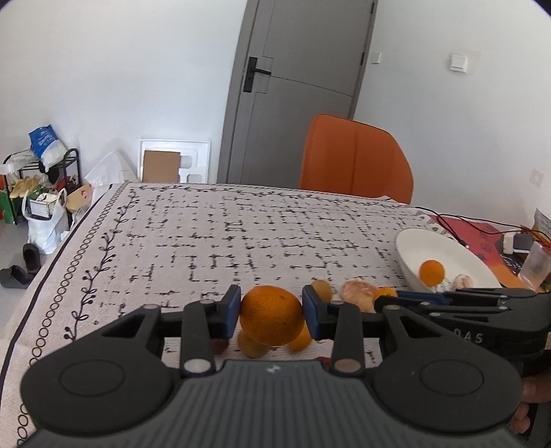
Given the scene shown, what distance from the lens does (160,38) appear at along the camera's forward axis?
1107 millimetres

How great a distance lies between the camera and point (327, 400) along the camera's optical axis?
0.153 feet

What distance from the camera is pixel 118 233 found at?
0.285 meters

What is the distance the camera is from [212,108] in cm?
143.8

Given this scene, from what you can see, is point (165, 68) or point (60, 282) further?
point (165, 68)

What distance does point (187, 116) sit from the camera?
4.676ft

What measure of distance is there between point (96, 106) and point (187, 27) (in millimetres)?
752

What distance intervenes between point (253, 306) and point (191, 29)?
165.9 cm

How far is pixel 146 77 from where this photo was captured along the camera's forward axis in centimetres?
122.0

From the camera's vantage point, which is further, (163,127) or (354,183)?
(163,127)

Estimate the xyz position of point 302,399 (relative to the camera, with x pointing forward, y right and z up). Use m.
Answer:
(0.048, 0.006, -0.038)

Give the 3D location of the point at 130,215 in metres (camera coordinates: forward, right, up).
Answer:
(0.325, -0.204, 0.021)

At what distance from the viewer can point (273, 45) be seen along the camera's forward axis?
50.82 inches

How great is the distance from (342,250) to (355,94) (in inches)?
64.69

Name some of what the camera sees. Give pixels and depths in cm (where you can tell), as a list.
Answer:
- orange chair (356,160): 83.1 cm
- small adapter (512,242)
- bowl (413,247): 35.6 cm
- clear cup (535,263)

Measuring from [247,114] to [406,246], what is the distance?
56.25 inches

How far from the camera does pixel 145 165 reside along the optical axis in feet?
4.753

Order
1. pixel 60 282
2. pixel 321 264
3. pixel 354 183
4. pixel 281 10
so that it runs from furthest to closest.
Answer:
pixel 281 10 > pixel 354 183 > pixel 321 264 > pixel 60 282
